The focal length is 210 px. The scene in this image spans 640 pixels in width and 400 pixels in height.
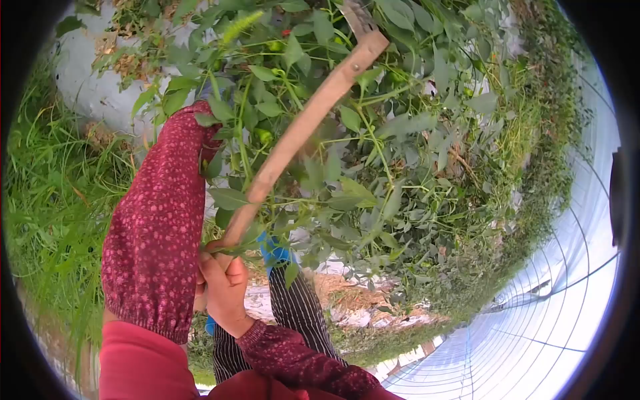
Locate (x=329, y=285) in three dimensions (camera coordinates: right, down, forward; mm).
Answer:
(88, 491, 1086)

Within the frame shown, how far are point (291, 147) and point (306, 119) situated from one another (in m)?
0.035

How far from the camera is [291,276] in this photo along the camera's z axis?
347 mm

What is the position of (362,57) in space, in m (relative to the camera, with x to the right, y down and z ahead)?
(0.054, -0.156, 0.184)

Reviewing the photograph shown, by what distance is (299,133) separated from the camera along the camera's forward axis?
0.680ft

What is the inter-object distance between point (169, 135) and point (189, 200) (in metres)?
0.083

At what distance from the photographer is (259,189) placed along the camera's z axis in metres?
0.212

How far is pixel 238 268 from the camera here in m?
0.236

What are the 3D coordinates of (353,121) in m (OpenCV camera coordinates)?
(0.043, -0.085, 0.212)

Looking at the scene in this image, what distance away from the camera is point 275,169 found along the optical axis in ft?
0.700

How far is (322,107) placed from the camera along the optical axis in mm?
202

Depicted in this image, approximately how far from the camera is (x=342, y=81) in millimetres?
194

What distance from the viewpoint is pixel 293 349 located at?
23.9 cm

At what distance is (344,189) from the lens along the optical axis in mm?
271
